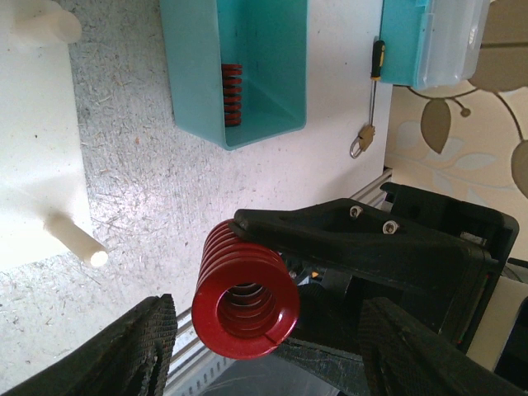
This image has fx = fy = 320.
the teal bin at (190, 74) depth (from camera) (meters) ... 0.243
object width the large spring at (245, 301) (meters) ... 0.029
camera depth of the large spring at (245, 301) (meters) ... 0.100
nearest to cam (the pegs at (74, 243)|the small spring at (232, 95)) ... pegs
